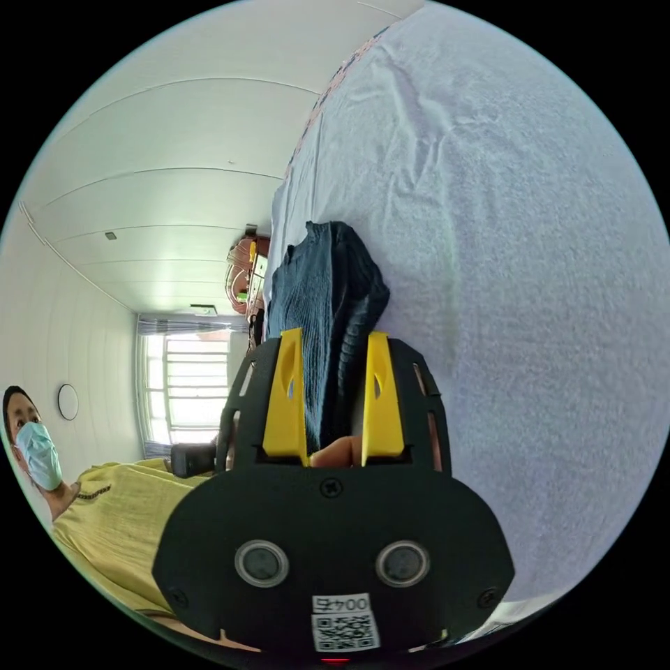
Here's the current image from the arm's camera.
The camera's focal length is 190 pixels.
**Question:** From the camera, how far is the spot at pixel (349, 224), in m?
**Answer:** Approximately 0.247m

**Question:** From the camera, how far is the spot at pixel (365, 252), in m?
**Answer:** Approximately 0.208m

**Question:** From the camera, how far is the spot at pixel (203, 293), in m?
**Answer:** Approximately 2.723m

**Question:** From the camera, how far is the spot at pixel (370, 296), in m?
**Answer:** Approximately 0.181m

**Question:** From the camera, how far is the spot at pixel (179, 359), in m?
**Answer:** Approximately 3.392m

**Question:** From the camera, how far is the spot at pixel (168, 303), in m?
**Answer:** Approximately 2.790m

